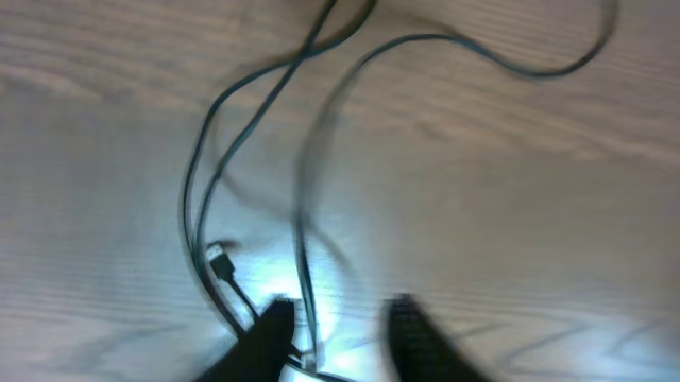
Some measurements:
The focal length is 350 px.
Query: Let me check the distance from the spot at x=551, y=65 to the spot at x=536, y=178. Measure in inches.
Result: 4.0 inches
Query: What's the range from the camera to the spot at x=98, y=342? Measure in inches.
Result: 11.2 inches
Query: Kindly provide the distance between the spot at x=198, y=305 and the spot at x=98, y=342. Measure in inches.
Result: 3.4 inches
Query: How far away from the viewer does the spot at x=180, y=224 sit? Measure in inches.
Result: 10.9 inches
Query: Camera-to-spot at x=551, y=65 range? Measure in inches.
Result: 12.0 inches
Query: Is it more than 20 inches from the camera to the spot at x=560, y=37?
Result: nope
Query: What's the z-distance of the spot at x=198, y=305 from the camera? Measure in inches.
Result: 11.6 inches
Query: Tell me the distance from the viewpoint to the spot at x=360, y=276. Measure in inches.
Result: 12.4 inches
